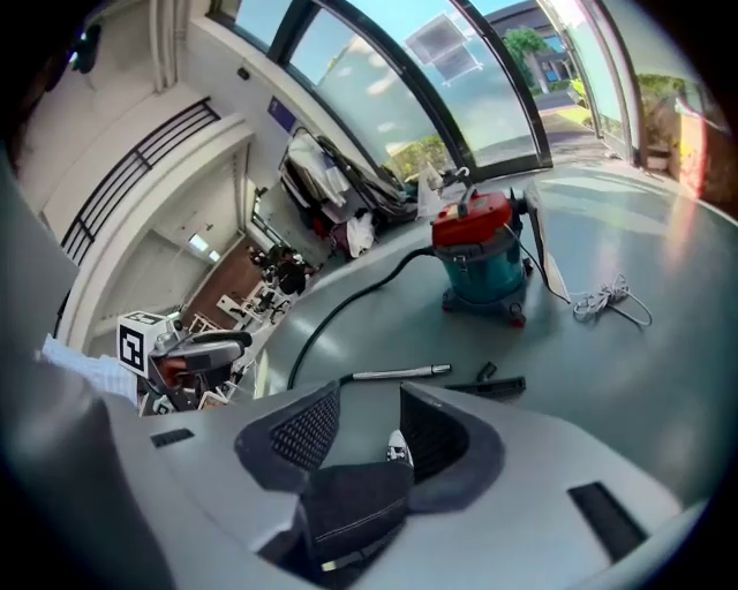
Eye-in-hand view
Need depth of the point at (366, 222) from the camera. roughly 191.5 centimeters
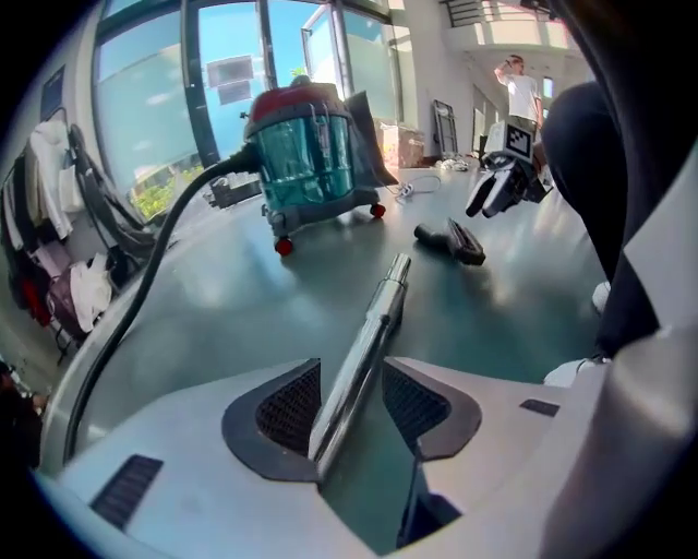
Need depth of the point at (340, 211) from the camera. roughly 42.8 centimeters
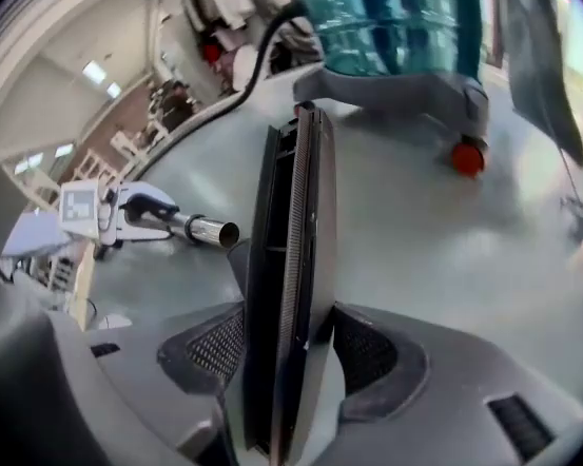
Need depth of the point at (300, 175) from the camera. roughly 9.9 centimeters
